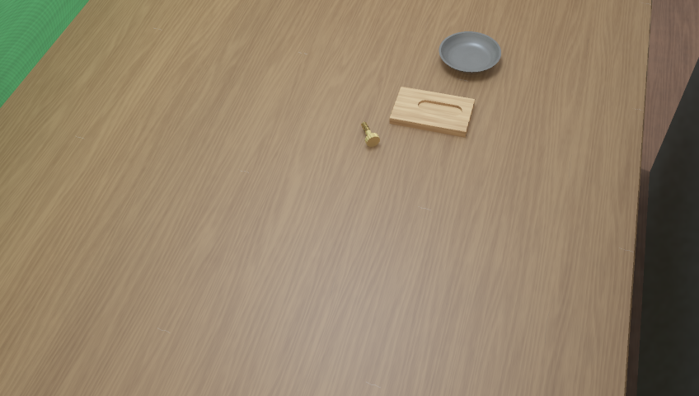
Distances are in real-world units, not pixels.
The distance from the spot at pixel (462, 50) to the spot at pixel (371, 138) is 23 centimetres.
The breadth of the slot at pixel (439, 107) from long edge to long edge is 2 centimetres.
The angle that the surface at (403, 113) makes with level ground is 0 deg.
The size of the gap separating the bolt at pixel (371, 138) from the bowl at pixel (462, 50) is 16 centimetres.
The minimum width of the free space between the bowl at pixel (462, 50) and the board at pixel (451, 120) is 5 centimetres.
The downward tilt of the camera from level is 51 deg.
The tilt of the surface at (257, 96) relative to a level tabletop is 0 deg.
